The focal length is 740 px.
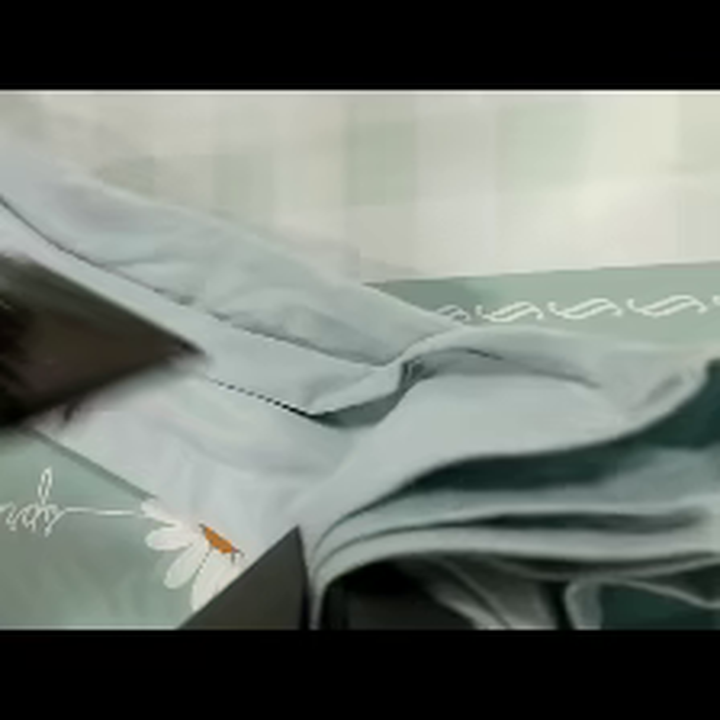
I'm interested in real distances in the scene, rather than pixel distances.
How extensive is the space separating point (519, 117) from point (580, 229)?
0.065m

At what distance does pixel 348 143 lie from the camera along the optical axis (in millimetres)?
406

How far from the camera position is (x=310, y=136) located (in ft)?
1.358

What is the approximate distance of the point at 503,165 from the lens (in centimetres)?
37.8

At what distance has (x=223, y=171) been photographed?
0.435m

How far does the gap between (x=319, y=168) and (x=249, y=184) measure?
0.146 ft

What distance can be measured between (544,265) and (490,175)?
0.055 meters

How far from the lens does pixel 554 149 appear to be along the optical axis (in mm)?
368

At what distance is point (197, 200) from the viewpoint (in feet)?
1.452

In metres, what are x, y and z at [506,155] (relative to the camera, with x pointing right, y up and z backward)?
(0.099, 0.125, -0.377)

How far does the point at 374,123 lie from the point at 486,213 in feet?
0.262

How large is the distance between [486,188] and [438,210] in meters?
0.027

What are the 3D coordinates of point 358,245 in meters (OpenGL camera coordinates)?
(0.025, 0.086, -0.410)

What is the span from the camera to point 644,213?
13.98 inches

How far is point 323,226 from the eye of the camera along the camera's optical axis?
16.39 inches

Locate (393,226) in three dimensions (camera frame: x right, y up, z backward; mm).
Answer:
(44, 95, -401)

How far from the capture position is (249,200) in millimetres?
431
